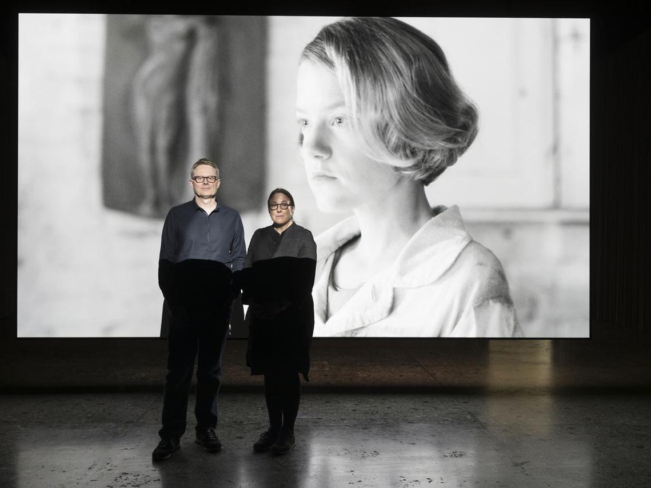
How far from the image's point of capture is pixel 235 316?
6.18 m

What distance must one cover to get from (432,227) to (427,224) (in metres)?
0.05

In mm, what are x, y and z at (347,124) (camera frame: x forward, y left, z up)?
(6028, -183, 1008)

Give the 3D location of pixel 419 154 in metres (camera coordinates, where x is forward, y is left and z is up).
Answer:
(6.06, -0.80, 0.76)

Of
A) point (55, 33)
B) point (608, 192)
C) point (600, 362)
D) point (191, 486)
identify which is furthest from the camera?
point (608, 192)

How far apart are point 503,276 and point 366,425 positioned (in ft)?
6.74

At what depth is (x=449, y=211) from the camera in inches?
240

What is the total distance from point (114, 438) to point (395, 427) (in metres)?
1.78

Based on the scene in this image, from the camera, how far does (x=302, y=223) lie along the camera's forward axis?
611 centimetres

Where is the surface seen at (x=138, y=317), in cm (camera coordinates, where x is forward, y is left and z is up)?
(601, 159, -62)

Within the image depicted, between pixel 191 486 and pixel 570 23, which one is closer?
pixel 191 486

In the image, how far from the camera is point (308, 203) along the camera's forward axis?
6.12 m

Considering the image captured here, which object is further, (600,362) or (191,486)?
(600,362)

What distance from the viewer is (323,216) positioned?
6126 millimetres

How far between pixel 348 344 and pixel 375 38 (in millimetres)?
3746

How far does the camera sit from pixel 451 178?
6103 mm

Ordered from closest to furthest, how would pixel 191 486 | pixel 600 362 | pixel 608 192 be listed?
pixel 191 486, pixel 600 362, pixel 608 192

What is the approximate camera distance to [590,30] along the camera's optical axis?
244 inches

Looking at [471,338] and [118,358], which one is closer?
[471,338]

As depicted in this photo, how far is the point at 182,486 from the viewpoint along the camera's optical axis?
11.4 ft

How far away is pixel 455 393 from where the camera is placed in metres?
5.70

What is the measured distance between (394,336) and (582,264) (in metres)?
1.73

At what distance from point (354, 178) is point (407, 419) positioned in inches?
84.6
